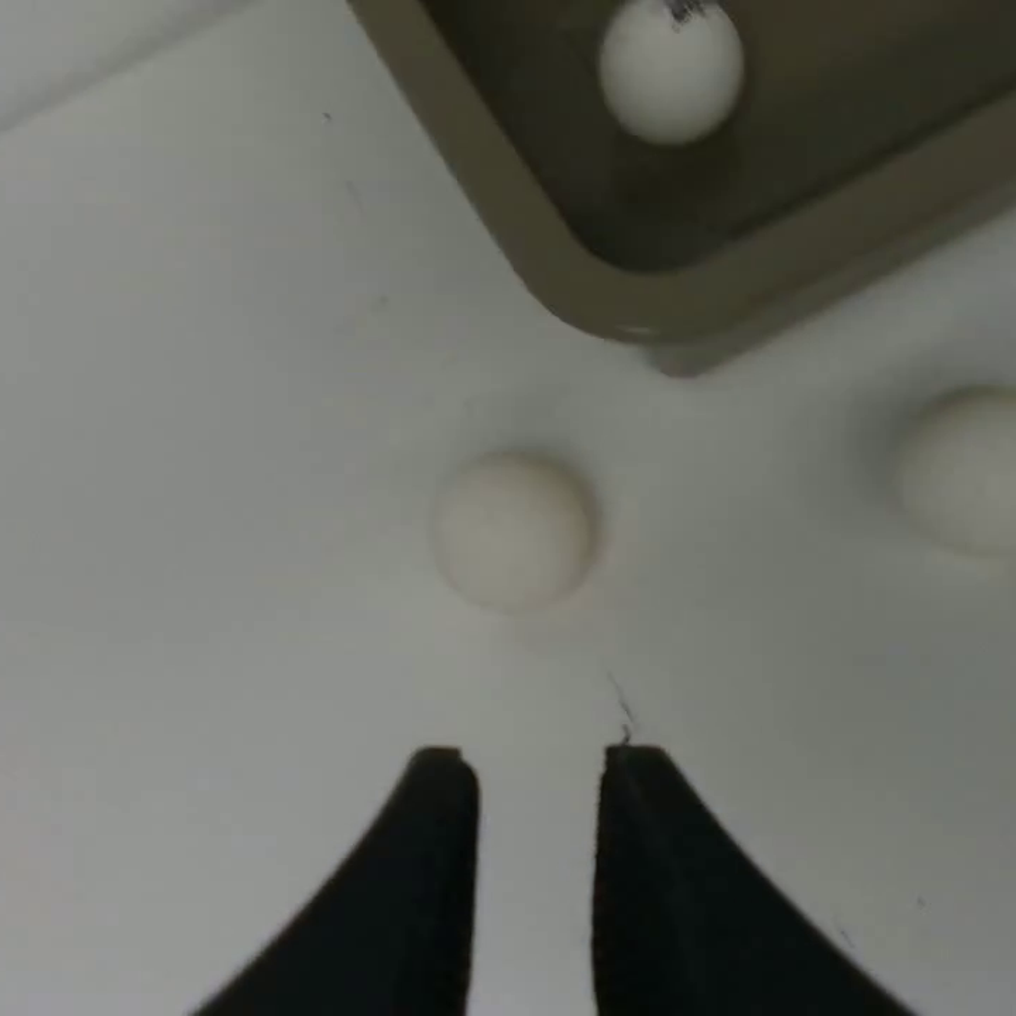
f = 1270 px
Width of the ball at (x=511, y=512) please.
around 4.2 centimetres

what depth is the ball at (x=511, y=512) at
around 31.8 centimetres

